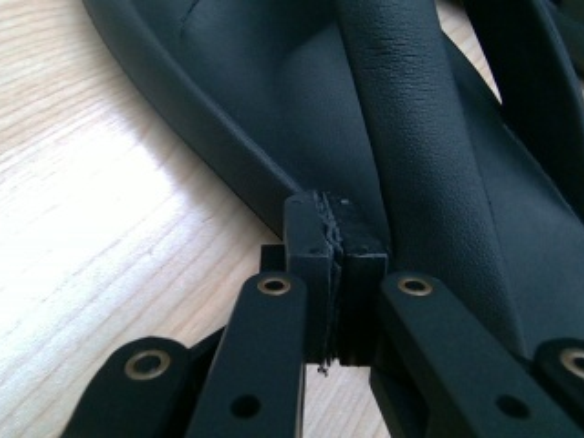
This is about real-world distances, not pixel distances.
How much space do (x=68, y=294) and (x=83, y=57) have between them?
74 millimetres

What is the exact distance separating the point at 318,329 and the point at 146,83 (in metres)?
0.09

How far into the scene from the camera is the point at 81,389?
0.320 ft

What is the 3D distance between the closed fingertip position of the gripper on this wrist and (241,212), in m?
0.03

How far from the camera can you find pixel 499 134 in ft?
0.51

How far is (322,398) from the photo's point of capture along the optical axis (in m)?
0.12

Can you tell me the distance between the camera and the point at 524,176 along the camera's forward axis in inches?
6.15

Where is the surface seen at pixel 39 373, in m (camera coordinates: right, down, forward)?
(-0.062, 0.038, 0.095)

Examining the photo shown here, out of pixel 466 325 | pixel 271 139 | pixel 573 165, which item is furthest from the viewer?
pixel 573 165

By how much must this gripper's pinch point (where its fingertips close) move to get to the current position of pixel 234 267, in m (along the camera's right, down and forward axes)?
(-0.024, 0.013, 0.010)

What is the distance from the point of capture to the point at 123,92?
0.406 ft

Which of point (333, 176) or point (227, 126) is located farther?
point (333, 176)

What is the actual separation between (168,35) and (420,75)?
0.214 ft

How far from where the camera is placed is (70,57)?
0.12 m

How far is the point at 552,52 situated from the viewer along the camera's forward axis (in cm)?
13.1

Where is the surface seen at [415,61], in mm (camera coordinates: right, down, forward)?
(28, -37, 92)

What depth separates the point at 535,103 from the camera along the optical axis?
0.471 feet

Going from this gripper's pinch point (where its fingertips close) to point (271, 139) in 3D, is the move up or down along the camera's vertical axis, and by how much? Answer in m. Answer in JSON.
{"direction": "up", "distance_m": 0.025}

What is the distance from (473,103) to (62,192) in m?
0.15

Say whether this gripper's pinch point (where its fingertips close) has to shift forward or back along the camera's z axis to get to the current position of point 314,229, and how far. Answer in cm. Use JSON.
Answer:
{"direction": "back", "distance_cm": 2.7}

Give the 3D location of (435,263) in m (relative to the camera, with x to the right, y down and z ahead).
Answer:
(0.032, 0.010, 0.088)

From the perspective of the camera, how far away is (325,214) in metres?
0.09

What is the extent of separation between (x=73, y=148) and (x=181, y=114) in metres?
0.03

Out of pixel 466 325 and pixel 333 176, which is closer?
pixel 466 325

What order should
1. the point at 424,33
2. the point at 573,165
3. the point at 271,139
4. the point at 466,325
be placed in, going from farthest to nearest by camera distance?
the point at 573,165 > the point at 271,139 > the point at 424,33 > the point at 466,325

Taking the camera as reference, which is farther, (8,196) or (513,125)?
(513,125)

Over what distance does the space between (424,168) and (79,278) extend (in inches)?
3.64
